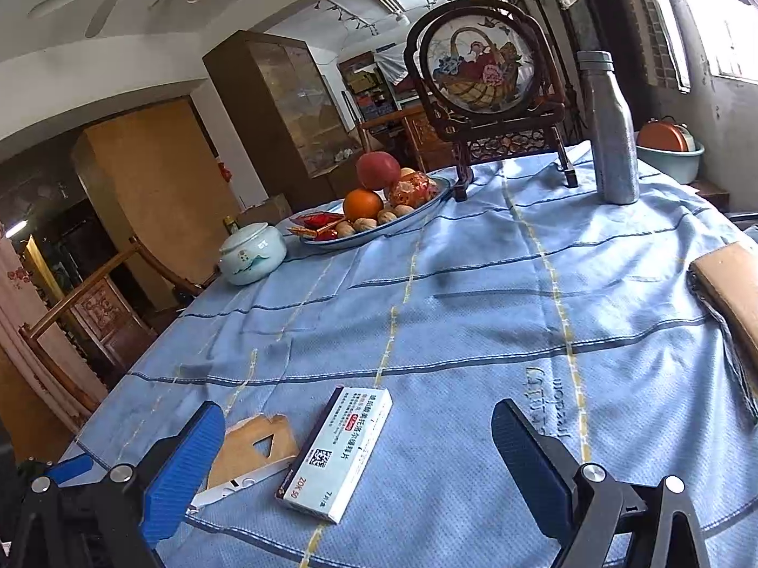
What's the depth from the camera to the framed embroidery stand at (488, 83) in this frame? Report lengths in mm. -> 441mm
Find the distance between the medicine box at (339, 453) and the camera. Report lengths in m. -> 0.202m
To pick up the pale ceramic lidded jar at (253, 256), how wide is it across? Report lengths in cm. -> 13.6cm
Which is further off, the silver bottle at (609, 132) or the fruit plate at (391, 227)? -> the fruit plate
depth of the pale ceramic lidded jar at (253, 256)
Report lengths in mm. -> 564mm
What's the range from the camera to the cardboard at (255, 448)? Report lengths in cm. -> 24.9cm
